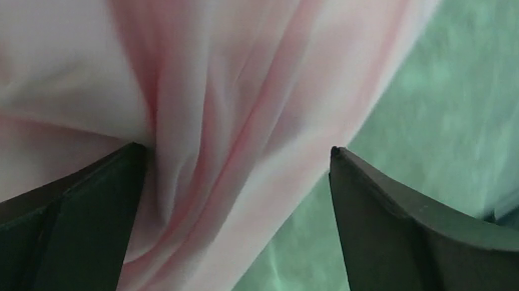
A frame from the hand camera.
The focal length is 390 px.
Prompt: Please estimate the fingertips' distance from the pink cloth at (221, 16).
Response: Estimated at 5.3 cm.

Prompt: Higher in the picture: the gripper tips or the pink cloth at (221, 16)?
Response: In the picture, the pink cloth at (221, 16) appears higher than the gripper tips.

